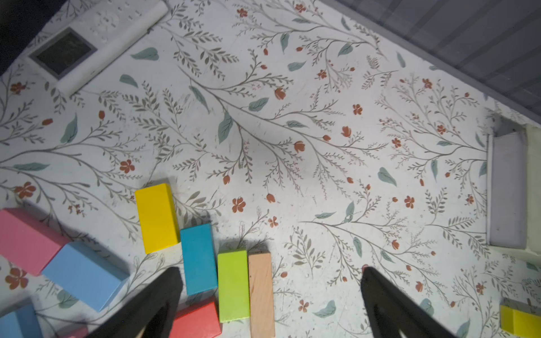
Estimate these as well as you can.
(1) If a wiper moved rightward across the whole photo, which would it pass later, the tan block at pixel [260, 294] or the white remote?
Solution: the tan block
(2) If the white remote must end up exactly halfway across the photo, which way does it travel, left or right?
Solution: right
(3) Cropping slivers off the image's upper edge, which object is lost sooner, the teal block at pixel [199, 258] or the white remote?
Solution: the white remote
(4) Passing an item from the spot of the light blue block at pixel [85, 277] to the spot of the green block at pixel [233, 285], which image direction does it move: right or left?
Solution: right
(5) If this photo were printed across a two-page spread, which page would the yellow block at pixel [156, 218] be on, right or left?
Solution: left
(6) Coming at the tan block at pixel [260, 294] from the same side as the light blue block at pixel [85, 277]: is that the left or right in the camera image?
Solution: left
